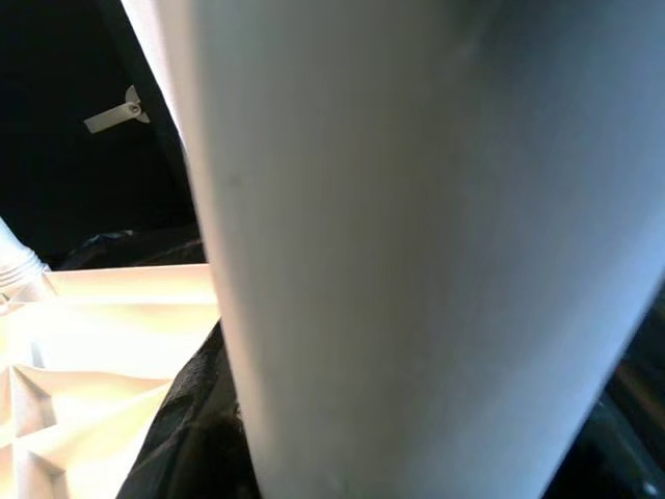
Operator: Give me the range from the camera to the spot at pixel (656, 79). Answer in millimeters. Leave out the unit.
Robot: 45
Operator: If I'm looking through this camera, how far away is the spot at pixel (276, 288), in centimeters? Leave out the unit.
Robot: 5.6
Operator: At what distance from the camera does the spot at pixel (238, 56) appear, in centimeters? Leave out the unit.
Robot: 4.3
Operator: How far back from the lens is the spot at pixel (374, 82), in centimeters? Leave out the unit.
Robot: 4.5
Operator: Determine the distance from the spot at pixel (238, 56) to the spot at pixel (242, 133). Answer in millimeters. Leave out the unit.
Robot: 8
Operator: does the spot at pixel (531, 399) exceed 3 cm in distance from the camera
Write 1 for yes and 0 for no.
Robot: 1
